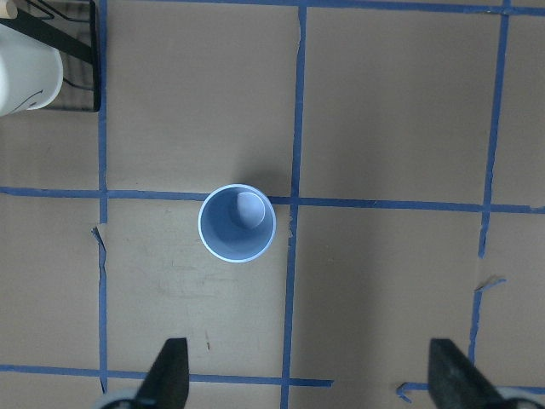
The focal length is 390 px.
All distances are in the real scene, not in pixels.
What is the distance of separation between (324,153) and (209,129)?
5.78 inches

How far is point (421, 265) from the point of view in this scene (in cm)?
50.4

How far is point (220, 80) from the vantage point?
0.483 m

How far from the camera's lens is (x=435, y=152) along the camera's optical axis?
1.605 feet

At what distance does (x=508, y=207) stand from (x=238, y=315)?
369mm

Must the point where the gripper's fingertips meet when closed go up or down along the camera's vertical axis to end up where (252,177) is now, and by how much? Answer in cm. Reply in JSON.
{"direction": "up", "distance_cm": 9.3}

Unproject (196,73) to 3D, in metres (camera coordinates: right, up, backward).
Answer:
(-0.096, 0.162, -0.482)

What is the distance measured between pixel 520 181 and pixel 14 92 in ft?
1.839

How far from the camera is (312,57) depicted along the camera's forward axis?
479 millimetres

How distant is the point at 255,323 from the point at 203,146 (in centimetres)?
23.7

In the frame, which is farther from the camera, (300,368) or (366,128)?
(300,368)

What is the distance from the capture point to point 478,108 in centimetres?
48.3

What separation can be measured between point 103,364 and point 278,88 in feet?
1.389

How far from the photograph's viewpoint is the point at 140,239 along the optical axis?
0.503 meters

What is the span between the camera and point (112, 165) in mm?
494

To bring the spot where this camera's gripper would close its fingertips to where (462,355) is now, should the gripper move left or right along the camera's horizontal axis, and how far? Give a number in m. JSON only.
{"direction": "right", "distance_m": 0.050}

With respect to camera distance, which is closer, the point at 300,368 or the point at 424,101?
the point at 424,101

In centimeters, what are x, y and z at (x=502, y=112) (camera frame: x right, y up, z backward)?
(28.0, 11.5, -48.4)

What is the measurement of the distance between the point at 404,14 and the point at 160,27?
0.966 feet

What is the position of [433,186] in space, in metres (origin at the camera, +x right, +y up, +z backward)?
(0.199, 0.025, -0.493)

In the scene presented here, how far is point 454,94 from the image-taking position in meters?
0.482

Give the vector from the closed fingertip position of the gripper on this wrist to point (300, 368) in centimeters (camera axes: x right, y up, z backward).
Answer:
(2.1, -15.6, -35.9)

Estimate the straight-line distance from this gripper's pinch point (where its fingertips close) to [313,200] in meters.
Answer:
0.345

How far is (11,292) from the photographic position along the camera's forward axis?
51.1 cm
